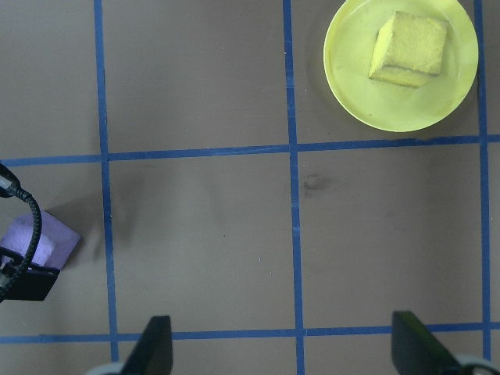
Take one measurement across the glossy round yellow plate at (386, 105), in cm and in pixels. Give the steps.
Real size ≈ 18.1 cm
Opposite edges: (324, 66), (476, 66)
Size in pixels = 476 - 324 = 152 px
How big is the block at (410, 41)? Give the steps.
Real size ≈ 7.6 cm
Opposite edges: (402, 85), (416, 15)
Size in pixels = √((416 - 402)² + (85 - 15)²) = 71 px
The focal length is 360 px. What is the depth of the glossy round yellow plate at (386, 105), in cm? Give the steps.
Depth = focal length · real size / size in pixels = 360 · 18.1 / 152 = 42.9 cm
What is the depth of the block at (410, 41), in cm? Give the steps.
Depth = focal length · real size / size in pixels = 360 · 7.6 / 71 = 38.5 cm
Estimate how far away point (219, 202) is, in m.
0.462
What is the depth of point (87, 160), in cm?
46.6
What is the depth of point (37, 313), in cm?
47.8
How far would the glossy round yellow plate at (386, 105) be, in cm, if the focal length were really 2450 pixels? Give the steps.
Depth = focal length · real size / size in pixels = 2450 · 18.1 / 152 = 291.7 cm
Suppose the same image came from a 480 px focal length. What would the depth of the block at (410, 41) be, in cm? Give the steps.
Depth = focal length · real size / size in pixels = 480 · 7.6 / 71 = 51.4 cm
